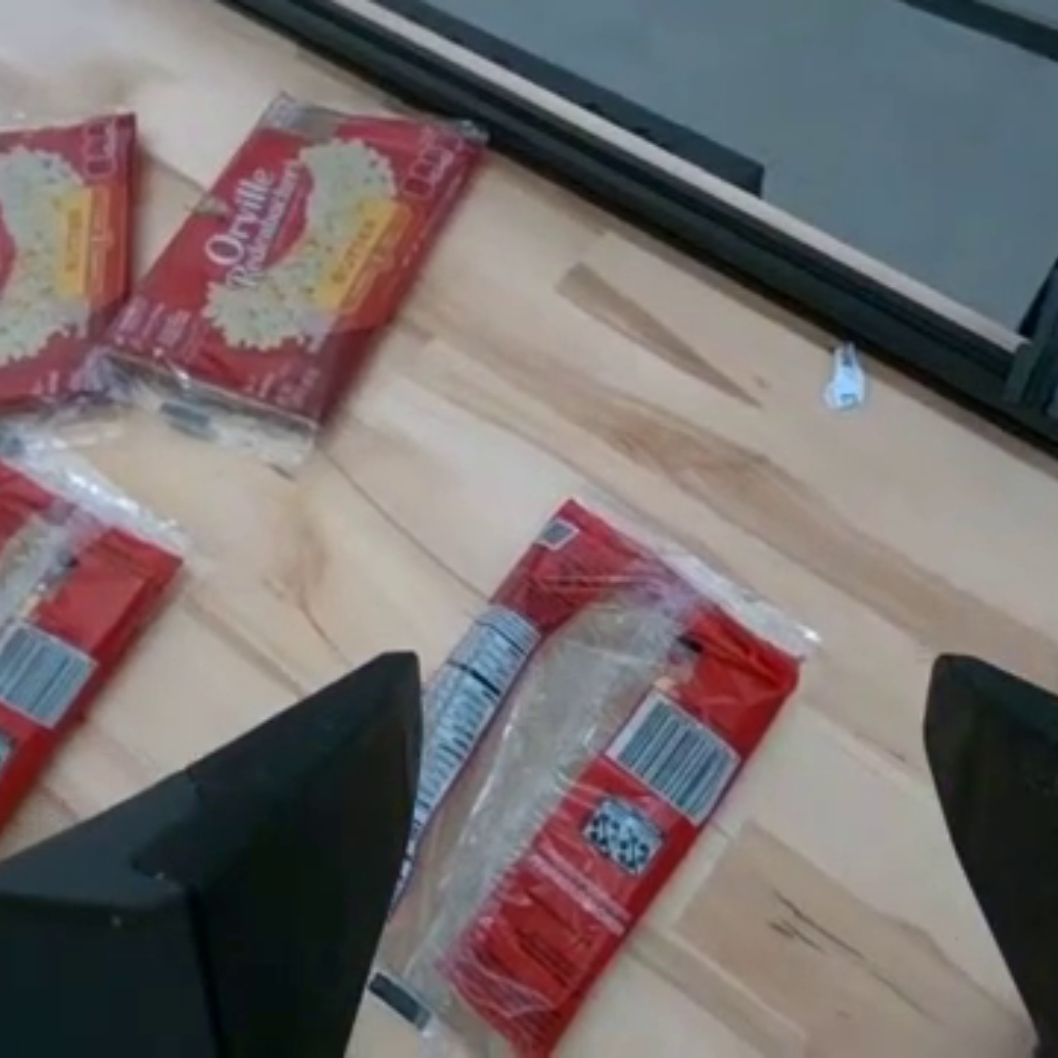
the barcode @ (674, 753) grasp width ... 2.6 centimetres
